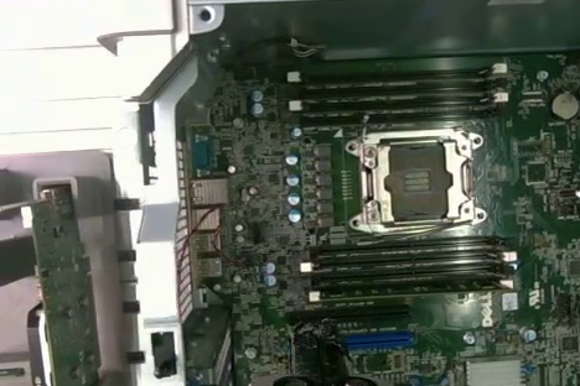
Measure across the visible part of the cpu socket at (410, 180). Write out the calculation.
True size ~ 8.3 cm
Edges: (361, 183), (471, 178)
Size in pixels = sqrt((471 - 361)**2 + (183 - 178)**2) = 110 px
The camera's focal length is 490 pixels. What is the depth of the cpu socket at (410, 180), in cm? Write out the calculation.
Distance = focal length * true size / size in pixels = 490 * 8.3 / 110 = 37.0 cm
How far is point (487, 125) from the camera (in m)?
0.364
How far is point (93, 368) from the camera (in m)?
0.350
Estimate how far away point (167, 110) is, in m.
0.223
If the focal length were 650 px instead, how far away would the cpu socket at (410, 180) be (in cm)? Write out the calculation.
Distance = focal length * true size / size in pixels = 650 * 8.3 / 110 = 49.0 cm
